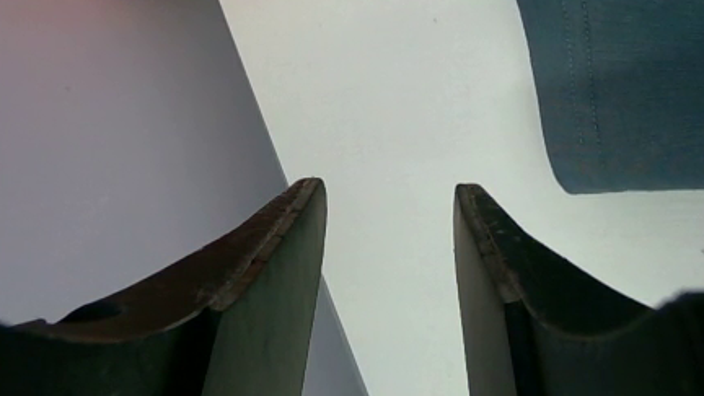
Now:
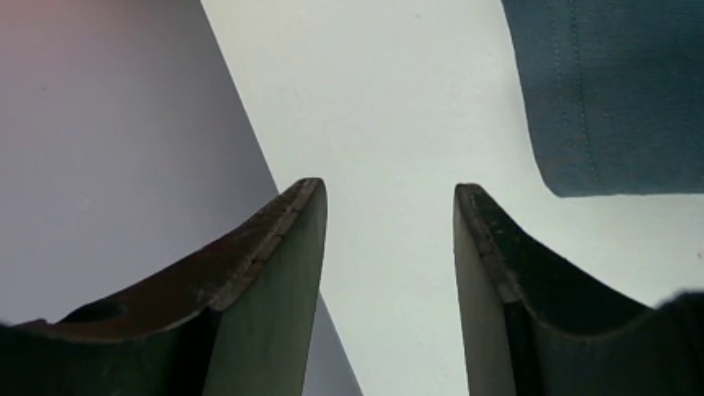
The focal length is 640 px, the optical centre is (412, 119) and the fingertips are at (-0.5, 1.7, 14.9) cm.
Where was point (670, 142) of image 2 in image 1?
[677, 140]
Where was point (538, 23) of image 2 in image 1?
[552, 27]
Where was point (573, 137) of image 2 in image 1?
[584, 136]
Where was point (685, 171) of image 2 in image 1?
[691, 168]
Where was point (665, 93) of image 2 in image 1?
[673, 93]
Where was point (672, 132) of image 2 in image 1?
[679, 130]
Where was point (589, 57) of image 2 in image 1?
[601, 59]
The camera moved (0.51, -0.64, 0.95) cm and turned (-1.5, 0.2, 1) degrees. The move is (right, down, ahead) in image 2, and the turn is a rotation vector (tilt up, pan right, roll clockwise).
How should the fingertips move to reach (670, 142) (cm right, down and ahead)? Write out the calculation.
Match in image 1: (677, 140)
Lens distortion: small
With the camera's turn undone = (677, 140) rotated by (1.5, -0.2, -1) degrees = (674, 119)
Parallax in y = 119 − 142 = -23 px
Pixels from centre = 119 − 119 = 0 px
Depth = (focal length × move down − pixels from centre × move ahead) / parallax = (640 × (-0.64) − 0 × 0.95) / (-23) = (-409.6 − 0) / (-23) = -409.6 / (-23) = 17.8 cm
Right of the camera = (x − centre x) × depth / focal length = (670 − 412) × 17.8 / 640 = 7.2 cm
Down from the camera = (y − centre y) × depth / focal length = (142 − 119) × 17.8 / 640 = 0.6 cm
From the fingertips = (right, down, depth) − fingertips = (7.2, 0.6, 17.8) − (-0.5, 1.7, 14.9) = (7.7, -1.1, 2.9) cm
Between the fingers? no
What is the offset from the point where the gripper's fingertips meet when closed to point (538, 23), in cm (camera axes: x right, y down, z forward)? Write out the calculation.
Match in image 1: (552, 27)
Lens distortion: small
With the camera's turn undone = (552, 27) rotated by (1.5, -0.2, -1) degrees = (548, 7)
Parallax in y = 7 − 23 = -16 px
Pixels from centre = 7 − 119 = -112 px
Depth = (focal length × move down − pixels from centre × move ahead) / parallax = (640 × (-0.64) − (-112) × 0.95) / (-16) = (-409.6 − (-106.4)) / (-16) = -303.2 / (-16) = 18.9 cm
Right of the camera = (x − centre x) × depth / focal length = (538 − 412) × 18.9 / 640 = 3.7 cm
Down from the camera = (y − centre y) × depth / focal length = (23 − 119) × 18.9 / 640 = -2.8 cm
From the fingertips = (right, down, depth) − fingertips = (3.7, -2.8, 18.9) − (-0.5, 1.7, 14.9) = (4.2, -4.5, 4.0) cm
Between the fingers? no
